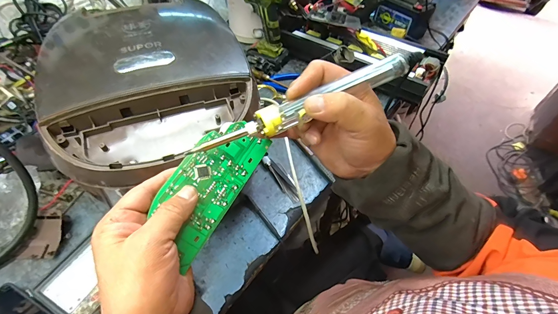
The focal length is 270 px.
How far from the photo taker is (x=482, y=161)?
1.65 m

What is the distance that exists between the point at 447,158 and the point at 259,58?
4.776 ft

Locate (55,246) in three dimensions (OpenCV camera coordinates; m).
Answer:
(-0.339, 0.137, 0.415)

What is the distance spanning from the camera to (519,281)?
23.5 centimetres

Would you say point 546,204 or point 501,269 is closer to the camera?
point 501,269

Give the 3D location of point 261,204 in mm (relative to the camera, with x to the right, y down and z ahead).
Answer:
(-32, 84, 487)

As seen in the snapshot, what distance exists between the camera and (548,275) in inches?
8.94

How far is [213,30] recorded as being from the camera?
369 mm

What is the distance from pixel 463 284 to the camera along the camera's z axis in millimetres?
257

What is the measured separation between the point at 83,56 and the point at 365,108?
1.027 feet

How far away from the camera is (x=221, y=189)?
273 millimetres

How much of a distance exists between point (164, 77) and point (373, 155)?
0.775 ft

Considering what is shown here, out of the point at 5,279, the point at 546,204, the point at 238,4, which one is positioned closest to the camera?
the point at 5,279

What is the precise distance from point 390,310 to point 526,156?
2.02 metres

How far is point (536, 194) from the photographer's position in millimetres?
1482

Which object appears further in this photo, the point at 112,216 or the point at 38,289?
the point at 38,289

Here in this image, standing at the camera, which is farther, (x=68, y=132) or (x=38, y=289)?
(x=38, y=289)

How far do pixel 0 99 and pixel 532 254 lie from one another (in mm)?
875

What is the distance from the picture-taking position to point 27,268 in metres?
0.41

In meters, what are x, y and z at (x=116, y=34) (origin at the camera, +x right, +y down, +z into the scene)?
(-0.201, -0.152, 0.338)

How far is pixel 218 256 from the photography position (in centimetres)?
42.3

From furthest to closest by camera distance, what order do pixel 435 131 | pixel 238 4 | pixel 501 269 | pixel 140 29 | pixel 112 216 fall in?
1. pixel 435 131
2. pixel 238 4
3. pixel 140 29
4. pixel 501 269
5. pixel 112 216

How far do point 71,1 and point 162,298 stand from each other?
2.757 ft
